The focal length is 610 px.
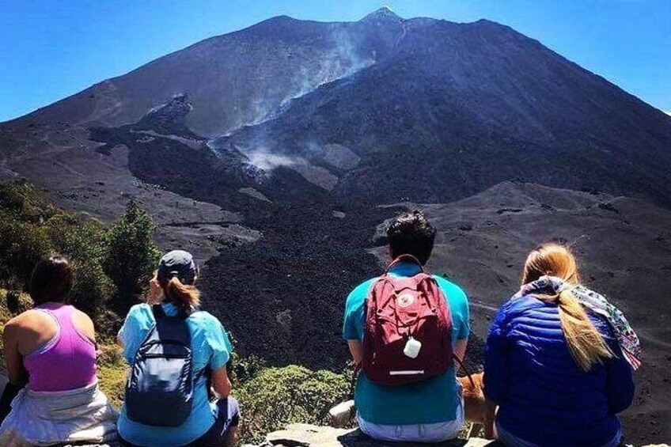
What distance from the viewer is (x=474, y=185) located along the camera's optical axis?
4884 centimetres

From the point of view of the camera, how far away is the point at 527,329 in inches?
105

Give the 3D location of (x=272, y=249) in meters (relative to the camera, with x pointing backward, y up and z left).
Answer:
(-30.27, -1.30, 3.12)

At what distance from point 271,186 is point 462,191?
15420 mm

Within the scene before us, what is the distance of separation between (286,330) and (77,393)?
703 inches

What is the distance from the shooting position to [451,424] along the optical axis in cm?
279

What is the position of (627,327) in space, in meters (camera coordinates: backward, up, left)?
(-2.71, -0.46, -1.30)

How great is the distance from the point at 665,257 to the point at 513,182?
17.1m

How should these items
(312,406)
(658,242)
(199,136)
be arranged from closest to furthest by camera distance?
(312,406), (658,242), (199,136)

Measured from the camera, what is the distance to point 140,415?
9.25 ft

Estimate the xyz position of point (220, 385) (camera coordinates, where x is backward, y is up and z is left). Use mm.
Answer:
(-3115, -828, 588)

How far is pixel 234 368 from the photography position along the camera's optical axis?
15.1 meters

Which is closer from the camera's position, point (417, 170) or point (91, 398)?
point (91, 398)

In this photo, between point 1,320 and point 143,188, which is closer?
point 1,320

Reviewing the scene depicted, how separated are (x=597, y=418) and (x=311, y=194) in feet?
158

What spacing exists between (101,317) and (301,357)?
6366mm

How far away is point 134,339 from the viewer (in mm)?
2986

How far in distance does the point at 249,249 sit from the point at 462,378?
2656 centimetres

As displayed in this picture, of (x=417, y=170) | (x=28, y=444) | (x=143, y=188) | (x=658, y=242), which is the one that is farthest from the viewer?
(x=417, y=170)

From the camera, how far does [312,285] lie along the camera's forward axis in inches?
990

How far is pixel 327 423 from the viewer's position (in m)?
9.46

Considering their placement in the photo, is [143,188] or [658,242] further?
[143,188]

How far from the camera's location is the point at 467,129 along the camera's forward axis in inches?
2482
